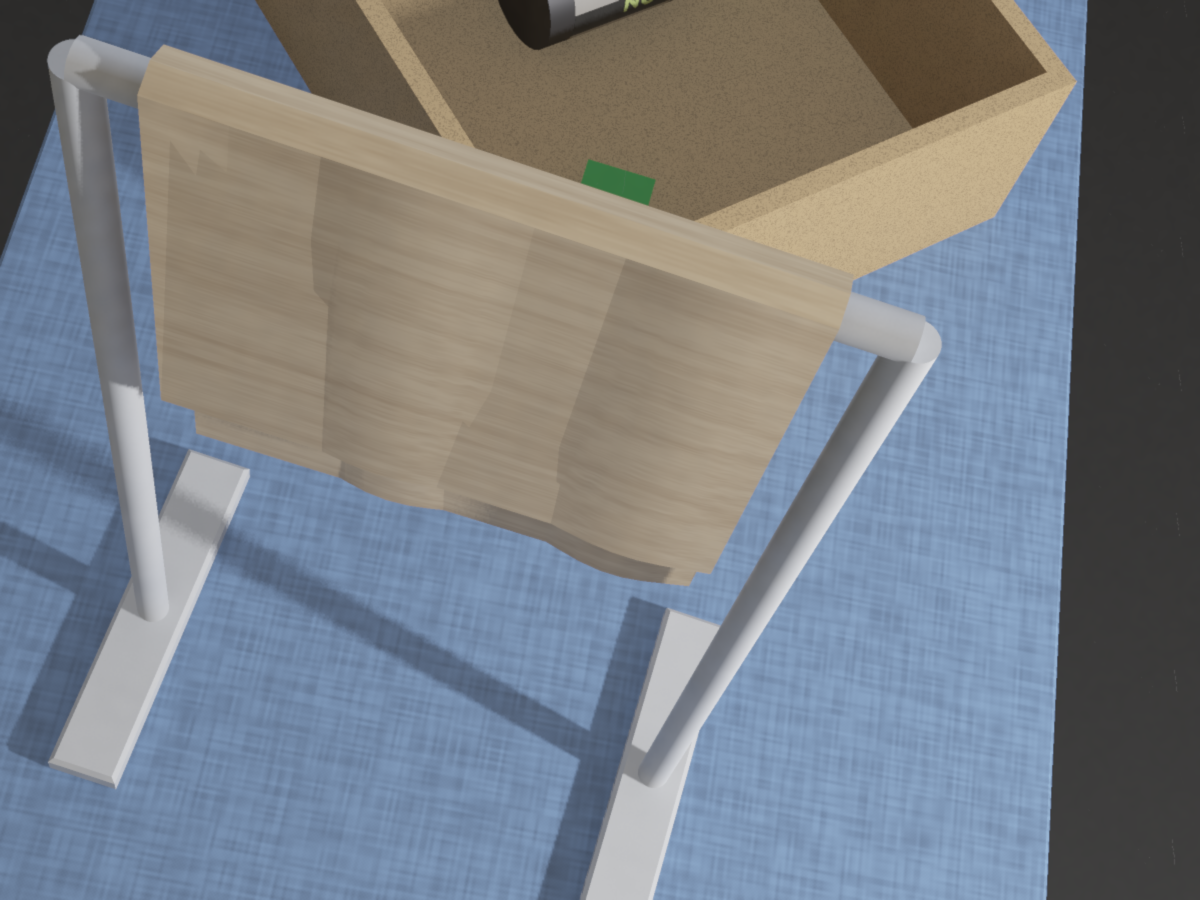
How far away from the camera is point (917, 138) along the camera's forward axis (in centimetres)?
89.9

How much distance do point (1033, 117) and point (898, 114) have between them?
0.411ft

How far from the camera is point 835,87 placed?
1056 mm

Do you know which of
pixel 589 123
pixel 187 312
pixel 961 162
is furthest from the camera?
pixel 589 123

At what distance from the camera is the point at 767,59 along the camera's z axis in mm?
1057

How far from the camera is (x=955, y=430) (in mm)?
972

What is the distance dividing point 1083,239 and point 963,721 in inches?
47.70

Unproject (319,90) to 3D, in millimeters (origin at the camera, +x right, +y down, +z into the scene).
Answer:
(-146, -187, 989)

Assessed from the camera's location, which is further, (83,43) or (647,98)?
(647,98)

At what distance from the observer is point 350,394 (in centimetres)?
59.7

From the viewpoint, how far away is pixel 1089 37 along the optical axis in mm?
2138

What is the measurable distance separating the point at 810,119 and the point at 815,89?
0.069ft

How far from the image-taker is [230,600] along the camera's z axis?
87.1 cm

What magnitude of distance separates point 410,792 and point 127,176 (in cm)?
35.0

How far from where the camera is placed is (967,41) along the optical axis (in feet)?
3.20

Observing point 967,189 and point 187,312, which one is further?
point 967,189

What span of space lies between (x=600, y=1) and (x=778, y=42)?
11.8 cm

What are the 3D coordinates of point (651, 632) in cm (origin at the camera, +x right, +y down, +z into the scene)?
(2.4, 8.6, 89.6)

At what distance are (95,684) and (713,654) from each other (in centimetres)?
29.1

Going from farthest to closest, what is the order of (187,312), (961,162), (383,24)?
(961,162) → (383,24) → (187,312)

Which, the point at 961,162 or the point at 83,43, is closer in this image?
the point at 83,43

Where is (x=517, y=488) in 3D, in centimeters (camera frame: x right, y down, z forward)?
(-2.7, 1.3, 62.3)

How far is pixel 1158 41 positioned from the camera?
7.058 feet
